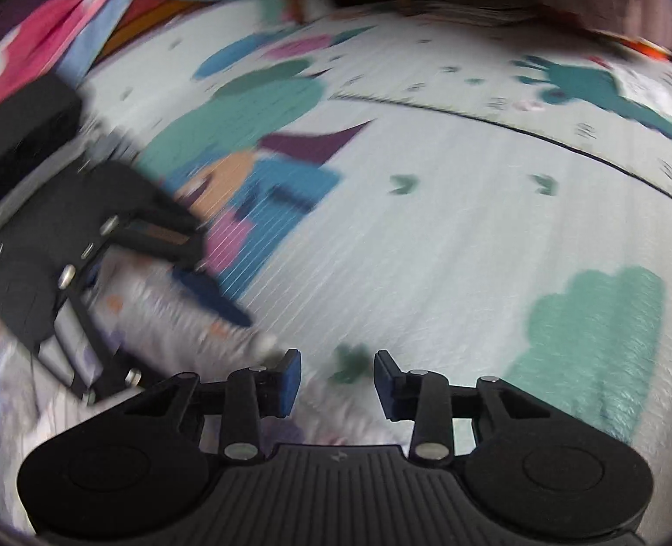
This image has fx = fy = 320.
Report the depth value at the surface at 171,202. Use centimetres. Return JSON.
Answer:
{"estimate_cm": 16.5}
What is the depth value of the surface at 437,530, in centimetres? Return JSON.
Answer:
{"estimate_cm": 3.3}
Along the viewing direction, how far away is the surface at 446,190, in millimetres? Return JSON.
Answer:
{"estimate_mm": 226}
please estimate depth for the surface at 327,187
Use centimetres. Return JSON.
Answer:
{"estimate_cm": 26.1}
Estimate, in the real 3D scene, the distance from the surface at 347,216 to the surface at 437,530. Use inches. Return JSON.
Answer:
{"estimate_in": 8.5}
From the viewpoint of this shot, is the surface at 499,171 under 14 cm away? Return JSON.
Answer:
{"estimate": false}
